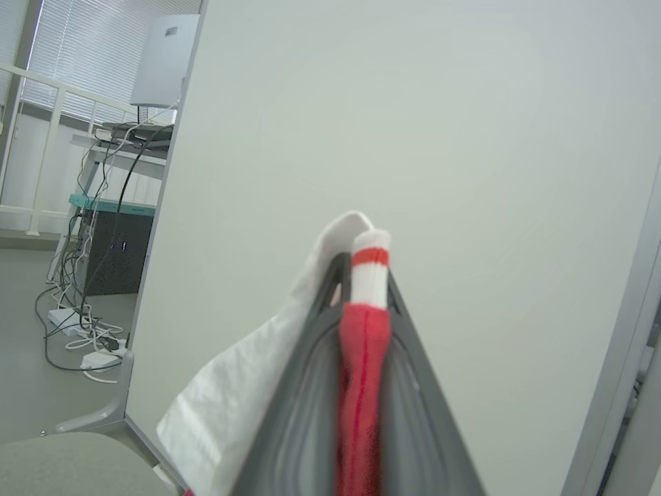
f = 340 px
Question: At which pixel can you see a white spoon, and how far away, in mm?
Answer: I can't spot any white spoon.

Question: What's the range from the camera to the spot at pixel (271,58)? No need to be exact. Answer in a sentence.
Answer: The spot at pixel (271,58) has a depth from the camera of 726 mm.

Question: Depth estimate for the light partition wall at (420,138), please. No need to be exact. Answer in a sentence.
Answer: The camera is separated from the light partition wall at (420,138) by 506 mm.

Question: distance from camera to the spot at pixel (490,23)? No need to be exact. Answer in a sentence.
Answer: As far as I can tell, the spot at pixel (490,23) is 449 mm from the camera.

